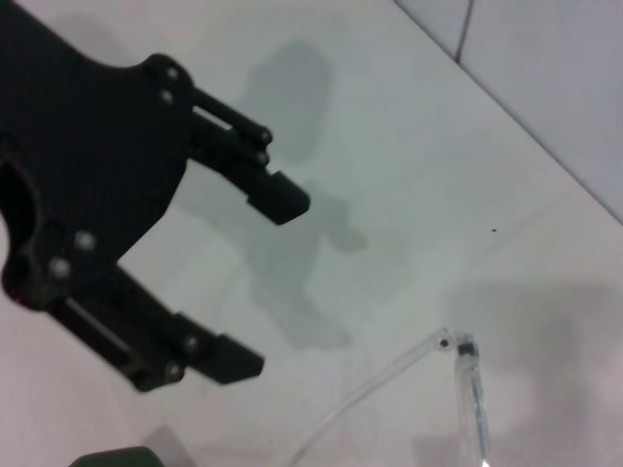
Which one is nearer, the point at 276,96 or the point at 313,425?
the point at 313,425

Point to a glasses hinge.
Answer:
(464, 347)

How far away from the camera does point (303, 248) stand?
1.303 feet

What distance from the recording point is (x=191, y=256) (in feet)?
1.295

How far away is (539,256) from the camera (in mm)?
395

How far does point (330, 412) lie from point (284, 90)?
24.5 centimetres

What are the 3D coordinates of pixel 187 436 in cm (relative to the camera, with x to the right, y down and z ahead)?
(-7.5, 11.6, 34.3)

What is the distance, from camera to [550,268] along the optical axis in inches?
15.39

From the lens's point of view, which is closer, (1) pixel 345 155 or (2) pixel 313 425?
(2) pixel 313 425

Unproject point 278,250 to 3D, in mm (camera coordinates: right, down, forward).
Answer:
(-26, 11, 397)

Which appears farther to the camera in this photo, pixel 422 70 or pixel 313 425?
pixel 422 70

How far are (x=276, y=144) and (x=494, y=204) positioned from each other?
6.35 inches

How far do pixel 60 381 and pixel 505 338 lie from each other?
273 millimetres

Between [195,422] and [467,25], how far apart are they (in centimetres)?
33.0

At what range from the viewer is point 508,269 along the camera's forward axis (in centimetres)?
39.0

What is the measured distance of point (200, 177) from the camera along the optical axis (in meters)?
0.423

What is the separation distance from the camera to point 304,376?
0.358 m

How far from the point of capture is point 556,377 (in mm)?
358
